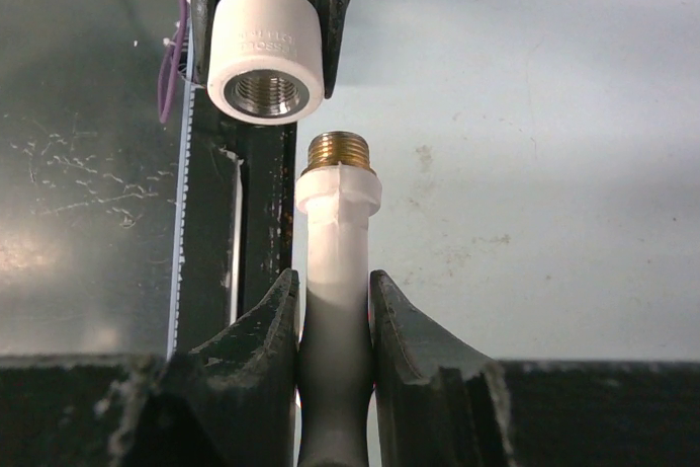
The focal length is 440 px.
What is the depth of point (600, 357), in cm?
53.4
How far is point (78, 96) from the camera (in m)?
0.552
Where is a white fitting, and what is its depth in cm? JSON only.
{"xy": [253, 36], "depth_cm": 12.9}
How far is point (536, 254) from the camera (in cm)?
54.8
